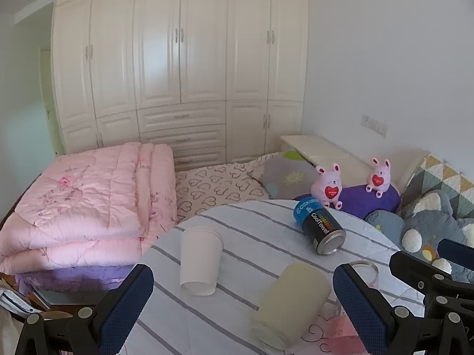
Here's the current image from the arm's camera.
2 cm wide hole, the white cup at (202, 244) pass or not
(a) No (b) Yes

(a) No

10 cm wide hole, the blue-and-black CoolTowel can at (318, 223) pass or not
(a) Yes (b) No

(a) Yes

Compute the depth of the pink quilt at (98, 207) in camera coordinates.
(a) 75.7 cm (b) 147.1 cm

(a) 75.7 cm

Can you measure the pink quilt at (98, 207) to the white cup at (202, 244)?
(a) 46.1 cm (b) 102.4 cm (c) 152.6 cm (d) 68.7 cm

(d) 68.7 cm

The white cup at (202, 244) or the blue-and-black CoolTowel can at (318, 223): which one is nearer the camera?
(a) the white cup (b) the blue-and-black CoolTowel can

(a) the white cup

